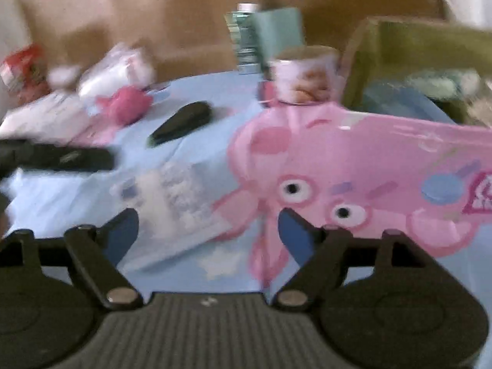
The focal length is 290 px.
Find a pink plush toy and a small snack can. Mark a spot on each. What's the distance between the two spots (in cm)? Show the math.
Pink plush toy: at (127, 106), depth: about 38.9 cm
Small snack can: at (303, 71), depth: about 30.7 cm
Offset in the image plane: about 22.2 cm
Depth offset = 38.9 - 30.7 = 8.2 cm
Total distance = sqrt(offset in the image plane^2 + depth offset^2) = sqrt(22.2^2 + 8.2^2) = 23.7 cm
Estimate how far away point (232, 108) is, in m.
0.357
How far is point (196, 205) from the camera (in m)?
0.216
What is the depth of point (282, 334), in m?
0.045
